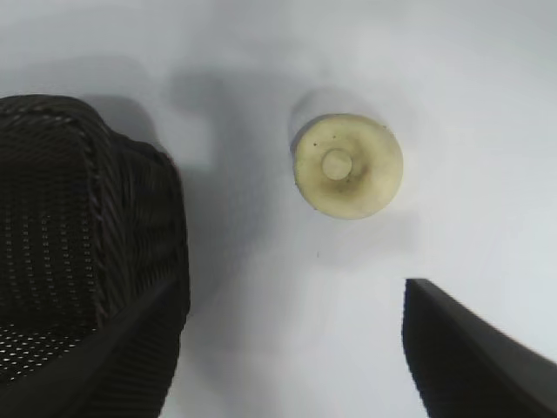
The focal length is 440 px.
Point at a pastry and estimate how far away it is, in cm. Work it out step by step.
Position in the image: (348, 166)
Edges: (294, 166), (402, 166)
Span in pixels = 402 − 294 = 108 px
Physical span ≈ 6.1 cm
Distance = focal length × physical span / span in pixels = 440 × 6.1 / 108 = 24.9 cm
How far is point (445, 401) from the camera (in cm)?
9.3
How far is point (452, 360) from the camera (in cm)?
9.0
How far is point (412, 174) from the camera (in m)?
0.269
